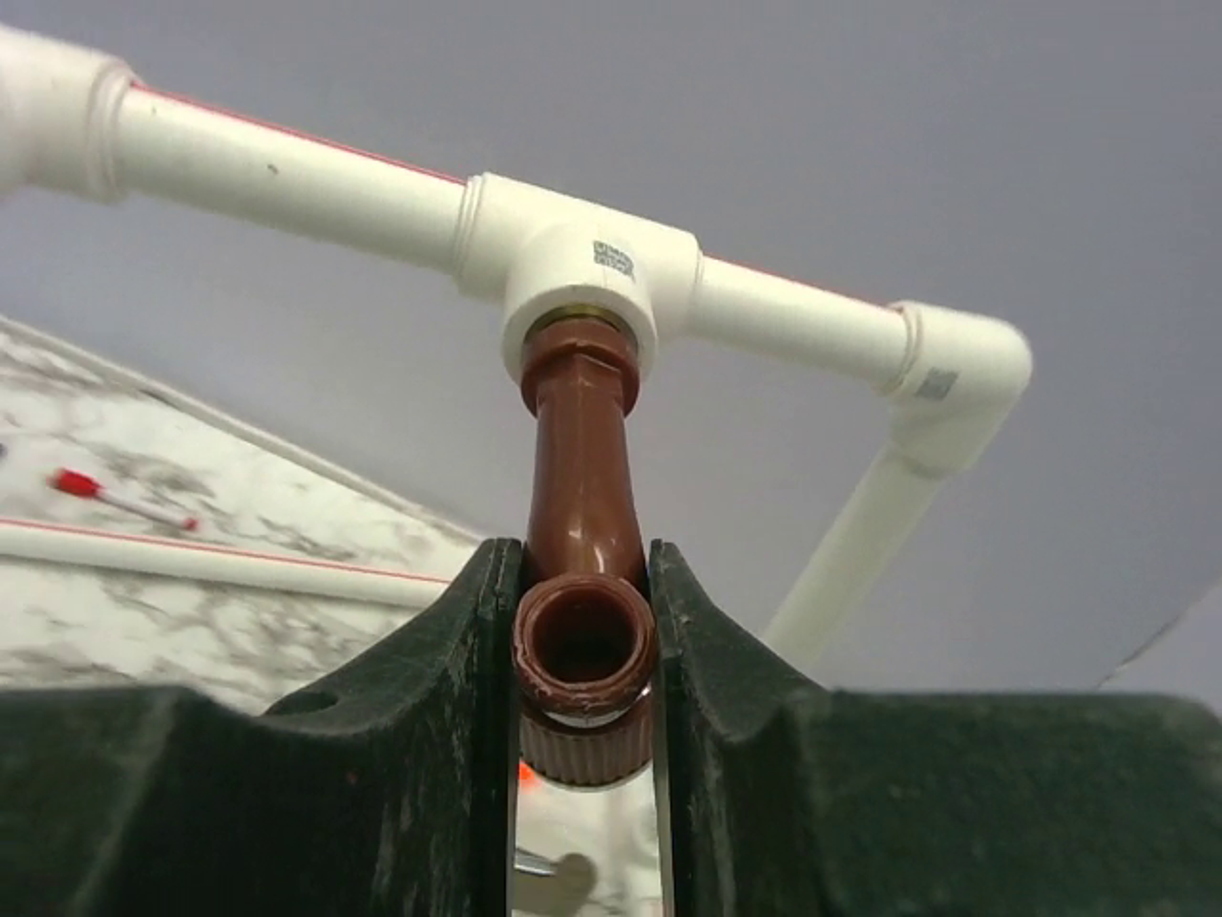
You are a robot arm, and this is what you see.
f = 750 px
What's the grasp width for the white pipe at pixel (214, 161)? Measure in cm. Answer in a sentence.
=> The estimated width of the white pipe at pixel (214, 161) is 2.3 cm.
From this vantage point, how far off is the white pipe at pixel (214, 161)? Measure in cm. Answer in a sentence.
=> The white pipe at pixel (214, 161) lies at roughly 16.9 cm from the camera.
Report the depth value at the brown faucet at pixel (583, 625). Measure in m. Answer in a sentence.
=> The camera is separated from the brown faucet at pixel (583, 625) by 0.113 m.
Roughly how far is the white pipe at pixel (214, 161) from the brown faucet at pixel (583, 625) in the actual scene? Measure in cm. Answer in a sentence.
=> From the white pipe at pixel (214, 161) to the brown faucet at pixel (583, 625) it is 13.9 cm.
